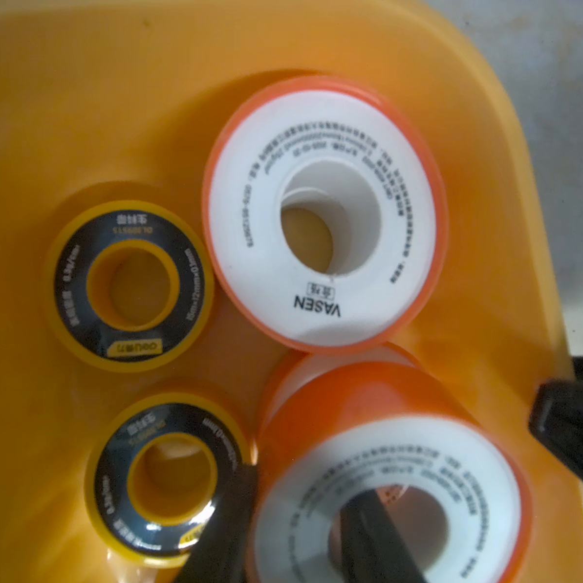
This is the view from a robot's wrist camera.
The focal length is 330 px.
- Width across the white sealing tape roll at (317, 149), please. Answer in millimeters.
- 69 mm.
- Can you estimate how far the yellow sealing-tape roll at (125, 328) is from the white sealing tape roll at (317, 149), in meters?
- 0.082 m.
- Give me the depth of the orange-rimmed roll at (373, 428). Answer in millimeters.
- 68 mm.
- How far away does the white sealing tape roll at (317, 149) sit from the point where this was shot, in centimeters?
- 9.1 cm.
